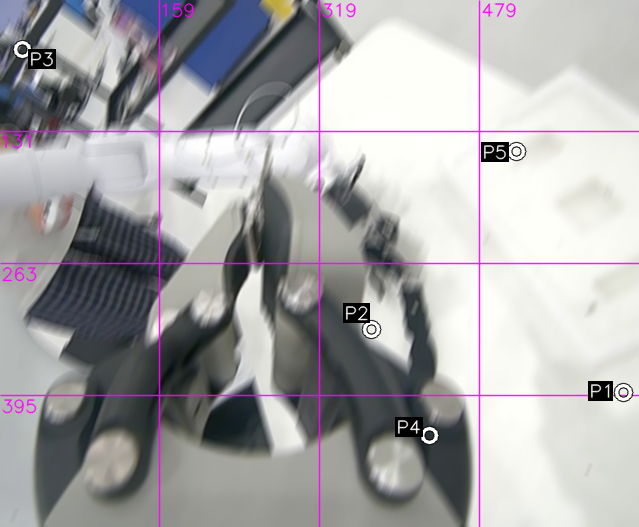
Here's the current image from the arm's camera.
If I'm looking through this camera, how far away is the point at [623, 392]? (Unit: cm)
40.2 centimetres
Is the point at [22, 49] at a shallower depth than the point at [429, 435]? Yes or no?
no
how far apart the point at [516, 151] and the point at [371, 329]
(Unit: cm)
30.8 centimetres
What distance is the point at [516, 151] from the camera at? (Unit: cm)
49.3 centimetres
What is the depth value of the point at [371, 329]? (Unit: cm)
56.9 centimetres
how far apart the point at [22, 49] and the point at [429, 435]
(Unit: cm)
141.7 centimetres
